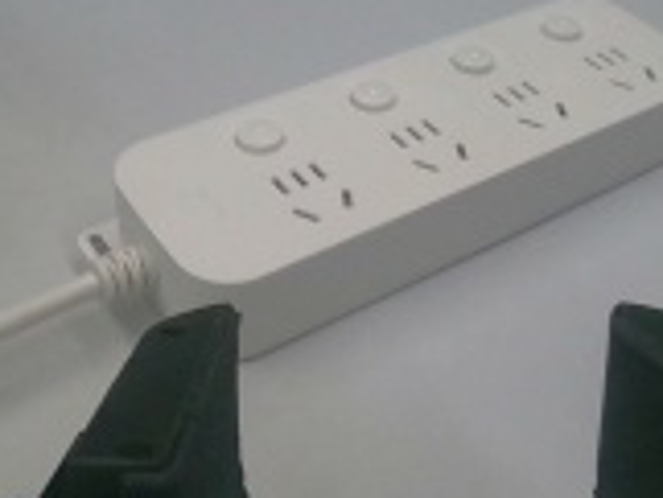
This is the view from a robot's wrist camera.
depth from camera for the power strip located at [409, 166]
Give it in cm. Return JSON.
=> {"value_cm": 26.7}
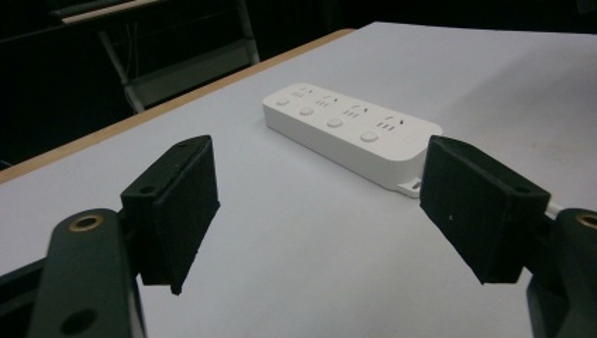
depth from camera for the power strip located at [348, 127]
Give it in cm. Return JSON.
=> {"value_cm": 29.2}
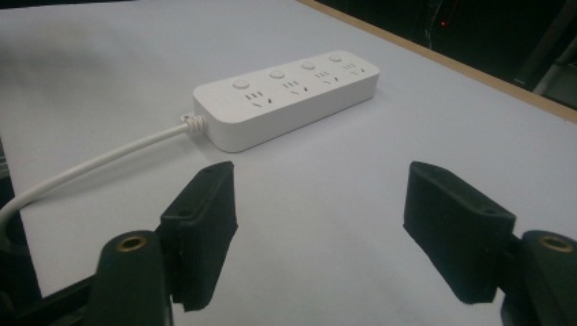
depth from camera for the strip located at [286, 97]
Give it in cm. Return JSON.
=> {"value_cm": 26.8}
